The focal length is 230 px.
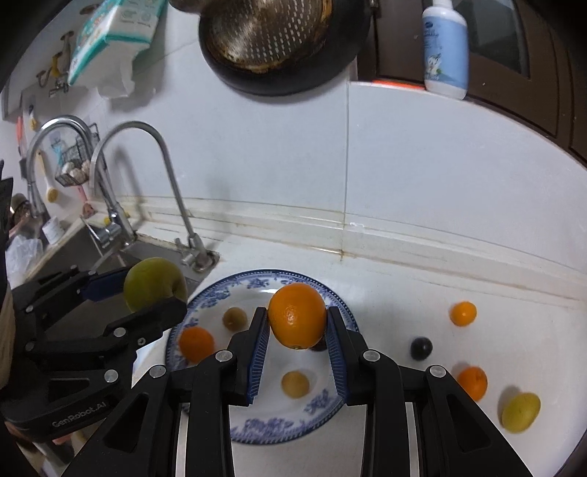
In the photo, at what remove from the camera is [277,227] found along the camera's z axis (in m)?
0.364

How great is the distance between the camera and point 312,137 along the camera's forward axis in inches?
10.46

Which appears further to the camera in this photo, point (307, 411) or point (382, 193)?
point (382, 193)

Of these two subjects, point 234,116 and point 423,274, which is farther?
point 423,274

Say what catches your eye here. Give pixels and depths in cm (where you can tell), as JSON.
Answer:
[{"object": "sink", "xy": [73, 246]}, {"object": "plate", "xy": [330, 294], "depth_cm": 27.0}]

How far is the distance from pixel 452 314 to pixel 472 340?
0.047 meters

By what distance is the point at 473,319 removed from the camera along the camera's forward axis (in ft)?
0.682

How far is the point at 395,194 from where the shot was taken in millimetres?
275

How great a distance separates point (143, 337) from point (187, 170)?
366 millimetres

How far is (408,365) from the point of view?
0.199 metres

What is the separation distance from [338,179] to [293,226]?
10.4 centimetres

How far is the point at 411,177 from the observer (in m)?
0.251

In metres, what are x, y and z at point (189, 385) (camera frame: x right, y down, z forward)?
(-0.037, 0.046, 0.062)

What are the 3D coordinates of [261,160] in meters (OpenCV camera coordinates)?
(-0.052, -0.136, 0.313)

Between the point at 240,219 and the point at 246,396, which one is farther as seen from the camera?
the point at 240,219

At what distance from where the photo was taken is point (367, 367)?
0.069 meters

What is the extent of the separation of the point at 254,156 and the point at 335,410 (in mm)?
334

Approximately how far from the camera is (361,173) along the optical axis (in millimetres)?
275
